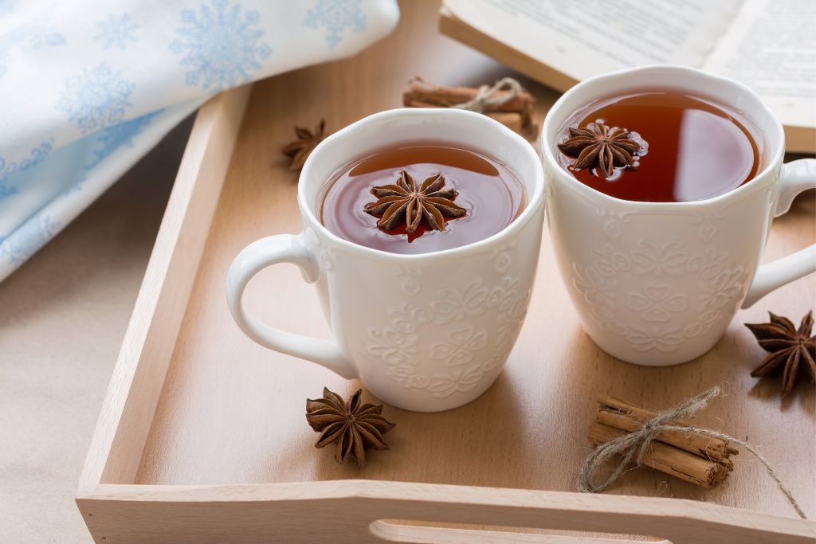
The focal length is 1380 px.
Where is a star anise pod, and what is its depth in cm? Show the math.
Position in the image: (413, 204)
Opposite edges: (365, 206), (464, 208)
Span in the image = sqrt((464 - 365)^2 + (208 - 206)^2) = 99 px
Actual span: about 3.5 cm
Depth = focal length * actual span / span in the image = 1380 * 3.5 / 99 = 48.8 cm
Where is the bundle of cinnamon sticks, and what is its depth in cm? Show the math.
Position in the image: (667, 445)
Opposite edges: (595, 414), (728, 471)
Span in the image = sqrt((728 - 595)^2 + (471 - 414)^2) = 145 px
Actual span: about 5.2 cm
Depth = focal length * actual span / span in the image = 1380 * 5.2 / 145 = 49.5 cm
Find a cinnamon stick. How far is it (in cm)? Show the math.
Position in the image: (670, 458)
Opposite edges: (590, 431), (723, 478)
Span in the image = sqrt((723 - 590)^2 + (478 - 431)^2) = 141 px
Actual span: about 5.1 cm
Depth = focal length * actual span / span in the image = 1380 * 5.1 / 141 = 49.9 cm
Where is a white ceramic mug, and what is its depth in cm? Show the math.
Position in the image: (408, 295)
Opposite edges: (335, 370), (518, 135)
Span in the image = sqrt((518 - 335)^2 + (370 - 135)^2) = 298 px
Actual span: about 10.5 cm
Depth = focal length * actual span / span in the image = 1380 * 10.5 / 298 = 48.6 cm
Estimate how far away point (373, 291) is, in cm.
46.8
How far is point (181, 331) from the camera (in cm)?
56.4
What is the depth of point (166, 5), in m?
0.63
